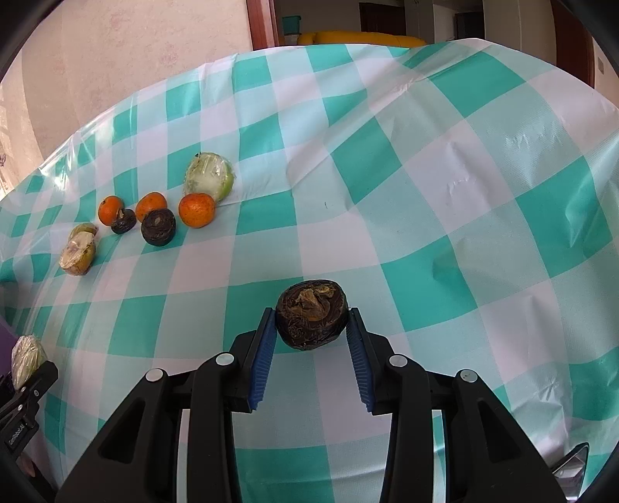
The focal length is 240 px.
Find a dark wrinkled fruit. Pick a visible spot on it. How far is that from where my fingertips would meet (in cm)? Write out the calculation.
Where the fingertips would meet: pixel (313, 322), depth ≈ 12.9 cm
Dark wrinkled fruit: pixel (310, 310), depth ≈ 11.2 cm
Forward = object depth − fingertip depth = 11.2 − 12.9 = -1.7 cm
Right of the fingertips ≈ -0.1 cm
Down from the fingertips ≈ -1.1 cm
Straight-line distance = √(forward² + right² + down²) = √((-1.7)² + (-0.1)² + (-1.1)²) = 2.0 cm
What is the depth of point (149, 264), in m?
0.196
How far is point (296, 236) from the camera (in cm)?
20.1
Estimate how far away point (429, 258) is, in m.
0.157
